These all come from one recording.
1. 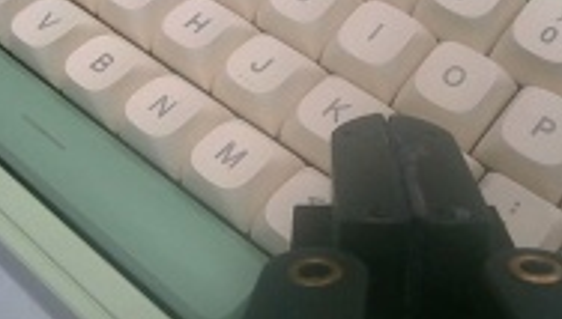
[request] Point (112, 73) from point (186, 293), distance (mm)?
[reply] 50 millimeters
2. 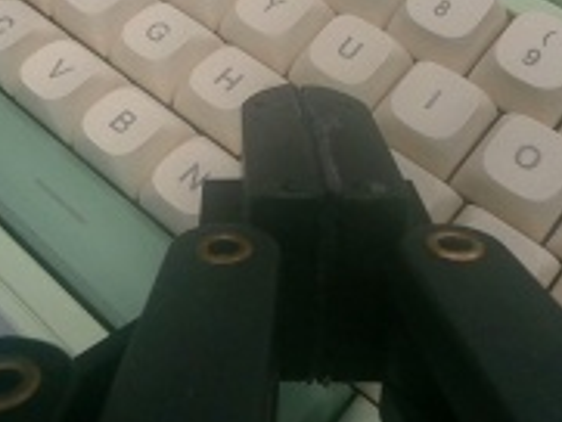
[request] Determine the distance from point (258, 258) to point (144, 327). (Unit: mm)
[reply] 15 millimeters
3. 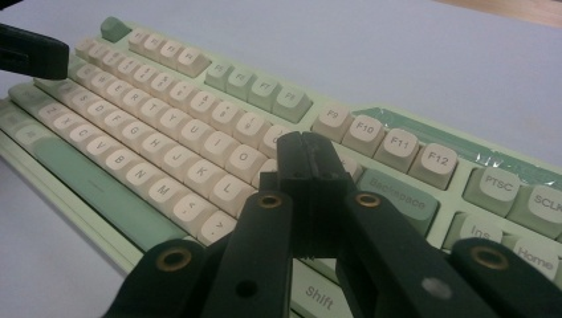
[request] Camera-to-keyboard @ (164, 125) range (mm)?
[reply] 174 millimeters
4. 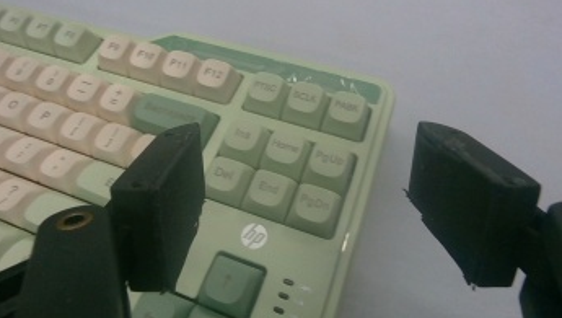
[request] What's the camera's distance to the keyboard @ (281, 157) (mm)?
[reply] 143 millimeters
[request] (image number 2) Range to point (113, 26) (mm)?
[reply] 135 millimeters
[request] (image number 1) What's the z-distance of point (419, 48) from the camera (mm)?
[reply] 127 millimeters
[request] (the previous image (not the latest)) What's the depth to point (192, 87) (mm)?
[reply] 186 millimeters
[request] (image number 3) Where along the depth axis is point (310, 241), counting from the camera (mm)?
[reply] 80 millimeters
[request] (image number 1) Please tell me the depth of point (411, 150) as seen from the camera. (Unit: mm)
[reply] 89 millimeters
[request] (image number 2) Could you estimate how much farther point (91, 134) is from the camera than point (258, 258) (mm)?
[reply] 51 millimeters
